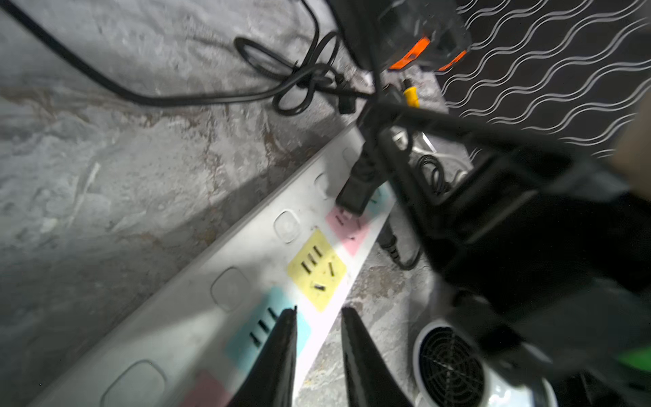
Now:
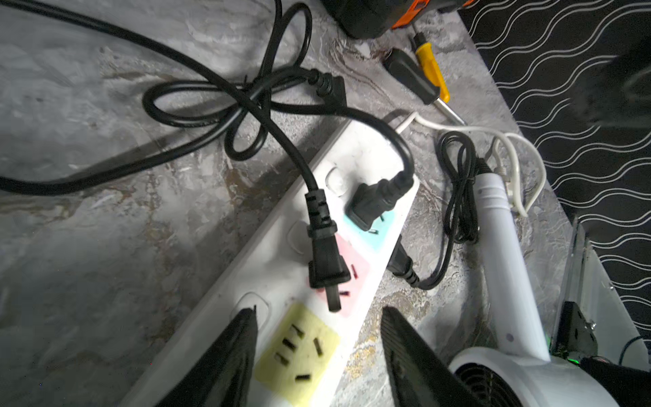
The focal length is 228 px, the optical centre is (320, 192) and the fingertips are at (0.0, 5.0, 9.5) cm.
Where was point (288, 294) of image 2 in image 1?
[313, 222]
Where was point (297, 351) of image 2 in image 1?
[317, 266]
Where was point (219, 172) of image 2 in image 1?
[259, 131]
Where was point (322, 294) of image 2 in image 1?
[336, 231]
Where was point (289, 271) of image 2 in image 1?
[315, 206]
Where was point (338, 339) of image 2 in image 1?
[346, 269]
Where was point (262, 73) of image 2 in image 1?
[308, 62]
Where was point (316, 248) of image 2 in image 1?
[342, 186]
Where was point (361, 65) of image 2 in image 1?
[365, 89]
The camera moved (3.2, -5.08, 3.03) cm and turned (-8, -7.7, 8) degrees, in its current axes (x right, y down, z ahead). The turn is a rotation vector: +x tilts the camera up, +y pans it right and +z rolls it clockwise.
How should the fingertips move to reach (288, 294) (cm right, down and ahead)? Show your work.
In image 1: (313, 222)
Lens distortion: small
With the camera's turn undone = (313, 222) rotated by (8, 7.7, -8) degrees = (346, 189)
Disparity in y = 189 − 294 = -105 px
Pixels from centre = 189 − 192 = -3 px
Depth = (focal length × move down − pixels from centre × move ahead) ÷ disparity = (228 × (-5.08) − (-3) × 3.03) ÷ (-105) = (-1158.24 − (-9.09)) ÷ (-105) = -1149.15 ÷ (-105) = 10.9 cm
Right of the camera ≈ -1.6 cm
Down from the camera ≈ 4.6 cm
Offset = (right, down, depth) − fingertips = (-1.6, 4.6, 10.9) − (0.0, 5.0, 9.5) = (-1.6, -0.4, 1.4) cm
Would closing now pinch that exact spot? no
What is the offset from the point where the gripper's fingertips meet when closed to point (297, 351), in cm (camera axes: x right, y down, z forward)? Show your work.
In image 1: (317, 266)
Lens distortion: small
With the camera's turn undone = (317, 266) rotated by (8, 7.7, -8) degrees = (355, 230)
Disparity in y = 230 − 351 = -121 px
Pixels from centre = 230 − 192 = 38 px
Depth = (focal length × move down − pixels from centre × move ahead) ÷ disparity = (228 × (-5.08) − 38 × 3.03) ÷ (-121) = (-1158.24 − 115.14) ÷ (-121) = -1273.38 ÷ (-121) = 10.5 cm
Right of the camera ≈ -1.1 cm
Down from the camera ≈ 6.8 cm
Offset = (right, down, depth) − fingertips = (-1.1, 6.8, 10.5) − (0.0, 5.0, 9.5) = (-1.1, 1.8, 1.0) cm
Would closing now pinch that exact spot? no
